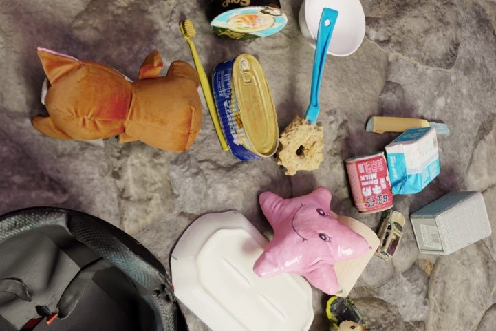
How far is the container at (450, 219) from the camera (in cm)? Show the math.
Edges: (415, 238), (485, 207)
Physical size parallel to the image plane: about 14.2 cm
Apparent size = sqrt((485 - 415)^2 + (238 - 207)^2) = 77 px
Focal length: about 630 px
Distance from the camera = focal length * physical size / apparent size = 630 * 14.2 / 77 = 116.2 cm
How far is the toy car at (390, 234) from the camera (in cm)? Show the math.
Edges: (398, 211), (379, 256)
Physical size parallel to the image plane: about 8.6 cm
Apparent size = sqrt((398 - 379)^2 + (256 - 211)^2) = 49 px
Distance from the camera = focal length * physical size / apparent size = 630 * 8.6 / 49 = 110.6 cm
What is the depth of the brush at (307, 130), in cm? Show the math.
Edges: (324, 7), (307, 171)
Physical size parallel to the image plane: about 25.0 cm
Apparent size = sqrt((324 - 307)^2 + (171 - 7)^2) = 165 px
Distance from the camera = focal length * physical size / apparent size = 630 * 25.0 / 165 = 95.5 cm
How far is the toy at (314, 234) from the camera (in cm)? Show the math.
Edges: (265, 248), (374, 248)
Physical size parallel to the image plane: about 16.4 cm
Apparent size = 374 - 265 = 109 px
Distance from the camera = focal length * physical size / apparent size = 630 * 16.4 / 109 = 94.8 cm
